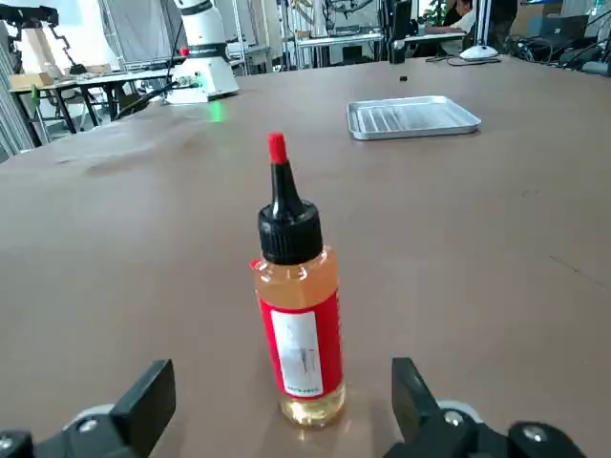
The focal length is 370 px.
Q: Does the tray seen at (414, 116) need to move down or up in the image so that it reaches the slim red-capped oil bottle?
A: down
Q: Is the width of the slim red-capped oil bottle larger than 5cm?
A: no
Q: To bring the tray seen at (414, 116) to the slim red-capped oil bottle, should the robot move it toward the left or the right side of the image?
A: left
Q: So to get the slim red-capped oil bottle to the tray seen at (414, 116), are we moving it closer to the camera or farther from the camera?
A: farther
